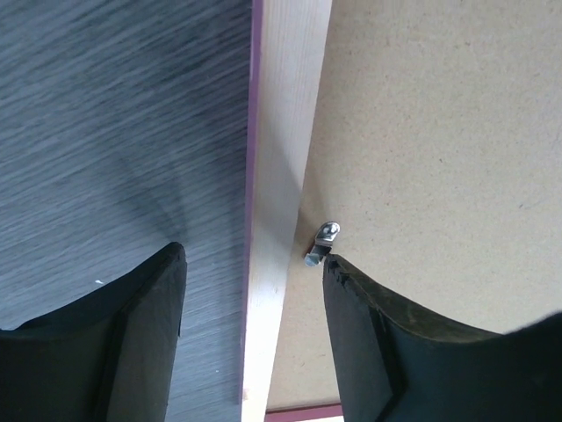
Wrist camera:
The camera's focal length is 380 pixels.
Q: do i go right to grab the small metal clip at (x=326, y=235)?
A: yes
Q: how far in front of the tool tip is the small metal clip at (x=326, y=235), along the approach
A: about 1.2 cm
